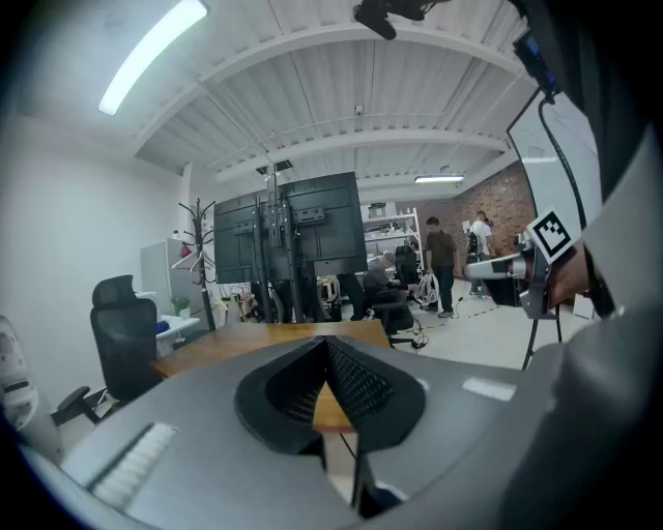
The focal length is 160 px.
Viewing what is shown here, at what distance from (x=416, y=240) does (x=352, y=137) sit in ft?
8.852

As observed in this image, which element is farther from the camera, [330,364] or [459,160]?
[459,160]

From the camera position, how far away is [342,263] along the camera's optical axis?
0.953 meters

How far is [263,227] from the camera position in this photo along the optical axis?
3.157ft

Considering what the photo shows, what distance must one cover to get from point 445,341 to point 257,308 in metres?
3.026

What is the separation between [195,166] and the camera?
6.144 ft

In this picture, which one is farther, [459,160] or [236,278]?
[459,160]

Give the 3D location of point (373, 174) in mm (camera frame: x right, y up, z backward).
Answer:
(1094, 2103, -3415)

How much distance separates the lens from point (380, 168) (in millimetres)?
3123

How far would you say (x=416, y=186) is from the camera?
370.7 centimetres

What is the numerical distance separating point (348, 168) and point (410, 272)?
2538 mm

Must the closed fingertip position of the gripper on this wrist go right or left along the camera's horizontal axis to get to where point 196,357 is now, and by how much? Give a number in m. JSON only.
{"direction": "left", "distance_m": 0.578}

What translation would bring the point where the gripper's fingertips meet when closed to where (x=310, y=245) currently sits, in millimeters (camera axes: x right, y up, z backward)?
(-125, 152, -891)

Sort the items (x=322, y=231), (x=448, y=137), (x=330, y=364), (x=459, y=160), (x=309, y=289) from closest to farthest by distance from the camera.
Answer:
(x=330, y=364) → (x=322, y=231) → (x=309, y=289) → (x=448, y=137) → (x=459, y=160)

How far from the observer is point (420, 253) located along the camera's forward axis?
3.271 m

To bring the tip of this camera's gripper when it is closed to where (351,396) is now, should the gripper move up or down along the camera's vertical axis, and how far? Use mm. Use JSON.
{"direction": "down", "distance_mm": 29}

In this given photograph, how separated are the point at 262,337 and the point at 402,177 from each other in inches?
170.74

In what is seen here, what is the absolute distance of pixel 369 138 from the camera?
6.481ft

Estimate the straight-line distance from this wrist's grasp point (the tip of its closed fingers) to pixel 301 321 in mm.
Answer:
852

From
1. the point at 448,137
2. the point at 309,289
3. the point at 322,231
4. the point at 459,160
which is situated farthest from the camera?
the point at 459,160

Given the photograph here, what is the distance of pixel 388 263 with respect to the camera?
222.5 cm

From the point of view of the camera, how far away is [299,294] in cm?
89.9

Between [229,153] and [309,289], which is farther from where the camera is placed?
[229,153]

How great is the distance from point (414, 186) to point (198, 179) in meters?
4.890

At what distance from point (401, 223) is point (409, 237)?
41.1 cm

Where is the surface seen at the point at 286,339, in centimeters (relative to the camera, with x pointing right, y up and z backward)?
(-19.6, -36.7, -67.3)

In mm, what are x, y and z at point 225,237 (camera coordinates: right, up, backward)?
(-816, 186, -1100)
